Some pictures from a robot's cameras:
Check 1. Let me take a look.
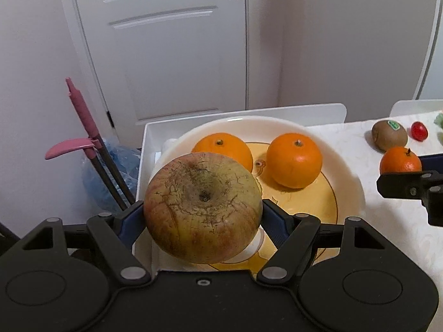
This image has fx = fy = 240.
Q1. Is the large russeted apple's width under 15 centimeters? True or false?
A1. True

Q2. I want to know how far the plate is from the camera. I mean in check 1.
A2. About 22.5 centimeters

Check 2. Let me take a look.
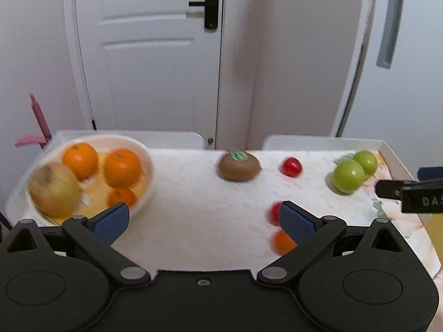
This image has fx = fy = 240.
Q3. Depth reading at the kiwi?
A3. About 33.6 centimeters

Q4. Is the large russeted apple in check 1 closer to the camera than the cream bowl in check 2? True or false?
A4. True

